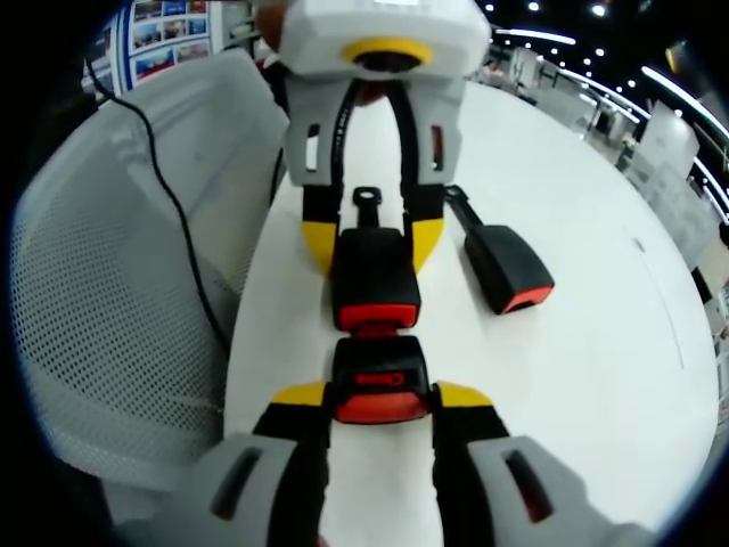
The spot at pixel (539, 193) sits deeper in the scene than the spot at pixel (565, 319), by 11.2 cm.
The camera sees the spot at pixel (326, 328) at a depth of 15.1 cm.
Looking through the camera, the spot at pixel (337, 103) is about 9.5 cm away.
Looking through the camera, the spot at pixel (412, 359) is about 11.7 cm away.
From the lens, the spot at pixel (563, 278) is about 18.2 cm away.
